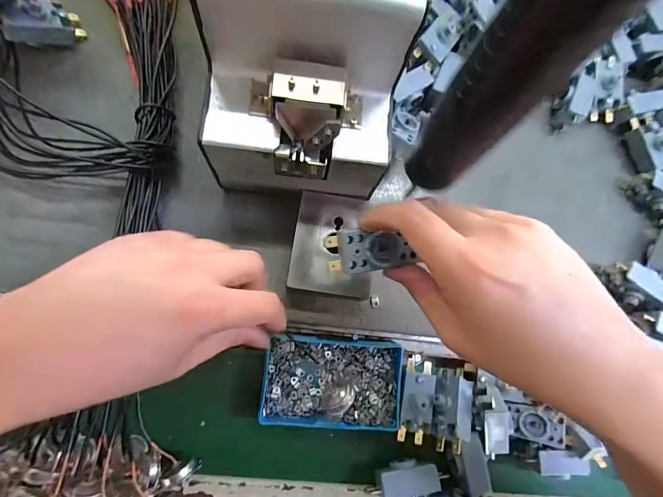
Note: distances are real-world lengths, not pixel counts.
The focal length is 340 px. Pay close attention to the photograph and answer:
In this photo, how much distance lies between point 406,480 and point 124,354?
0.779ft

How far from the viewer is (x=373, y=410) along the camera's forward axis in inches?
11.22

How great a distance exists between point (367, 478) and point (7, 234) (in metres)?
0.363

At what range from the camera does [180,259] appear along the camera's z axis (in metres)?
0.175

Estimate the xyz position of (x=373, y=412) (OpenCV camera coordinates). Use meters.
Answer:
(0.035, 0.137, 0.284)

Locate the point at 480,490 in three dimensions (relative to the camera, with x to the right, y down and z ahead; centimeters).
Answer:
(12.1, 19.8, 27.7)

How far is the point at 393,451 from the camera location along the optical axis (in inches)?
11.63

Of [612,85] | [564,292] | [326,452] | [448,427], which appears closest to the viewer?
[564,292]

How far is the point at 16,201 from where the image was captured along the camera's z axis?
0.911ft

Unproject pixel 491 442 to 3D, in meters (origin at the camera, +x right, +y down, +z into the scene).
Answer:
(0.133, 0.162, 0.282)

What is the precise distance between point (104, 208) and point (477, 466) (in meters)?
0.380

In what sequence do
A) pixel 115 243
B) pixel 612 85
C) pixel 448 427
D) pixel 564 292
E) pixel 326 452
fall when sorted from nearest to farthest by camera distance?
pixel 564 292, pixel 115 243, pixel 448 427, pixel 326 452, pixel 612 85

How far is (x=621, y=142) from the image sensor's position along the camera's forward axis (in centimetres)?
35.2

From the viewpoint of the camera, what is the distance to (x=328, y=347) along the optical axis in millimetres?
299

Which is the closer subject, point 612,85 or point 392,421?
point 392,421

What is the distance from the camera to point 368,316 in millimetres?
290

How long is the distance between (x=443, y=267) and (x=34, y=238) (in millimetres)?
323

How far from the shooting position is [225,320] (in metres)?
0.175

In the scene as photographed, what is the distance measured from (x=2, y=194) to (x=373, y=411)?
0.352 meters

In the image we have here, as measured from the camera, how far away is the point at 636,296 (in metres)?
0.300

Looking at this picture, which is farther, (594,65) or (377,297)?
(594,65)

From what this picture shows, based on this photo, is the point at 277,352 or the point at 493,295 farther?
the point at 277,352

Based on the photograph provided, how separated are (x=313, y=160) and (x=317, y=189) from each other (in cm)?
4.2
